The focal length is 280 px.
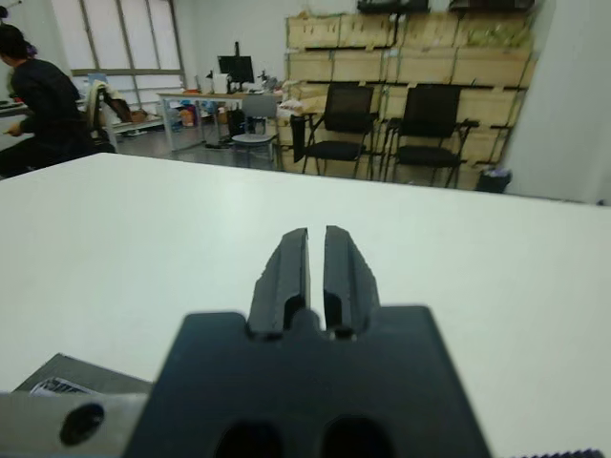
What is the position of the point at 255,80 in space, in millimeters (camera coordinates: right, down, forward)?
(-696, -1917, 3297)

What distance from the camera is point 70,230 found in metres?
0.394

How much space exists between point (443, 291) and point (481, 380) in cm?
10.1

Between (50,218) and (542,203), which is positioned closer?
(50,218)

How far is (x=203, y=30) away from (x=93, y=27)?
1.292m

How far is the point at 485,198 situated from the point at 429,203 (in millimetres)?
112

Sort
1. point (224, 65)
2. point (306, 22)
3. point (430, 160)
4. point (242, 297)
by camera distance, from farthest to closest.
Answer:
point (224, 65) → point (306, 22) → point (430, 160) → point (242, 297)

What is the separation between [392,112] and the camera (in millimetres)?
2217

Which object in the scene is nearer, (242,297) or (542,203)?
(242,297)

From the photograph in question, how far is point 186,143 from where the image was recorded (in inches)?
139.54

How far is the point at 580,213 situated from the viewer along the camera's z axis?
460 millimetres

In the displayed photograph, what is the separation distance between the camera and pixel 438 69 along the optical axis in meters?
1.966

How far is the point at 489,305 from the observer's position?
27.6 centimetres

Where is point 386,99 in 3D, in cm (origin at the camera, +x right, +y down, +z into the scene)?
(55.1, -112.8, 219.6)

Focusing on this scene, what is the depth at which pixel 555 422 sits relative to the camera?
0.182 metres

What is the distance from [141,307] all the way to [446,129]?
220.2 cm

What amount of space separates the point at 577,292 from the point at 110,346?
1.466ft

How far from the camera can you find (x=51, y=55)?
289.5 centimetres

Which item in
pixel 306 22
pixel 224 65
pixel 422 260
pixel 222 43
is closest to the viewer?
pixel 422 260

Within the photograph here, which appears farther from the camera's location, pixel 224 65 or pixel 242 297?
pixel 224 65

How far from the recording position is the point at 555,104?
1.717m

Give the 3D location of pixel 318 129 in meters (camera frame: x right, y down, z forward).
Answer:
(0.027, -0.945, 2.310)
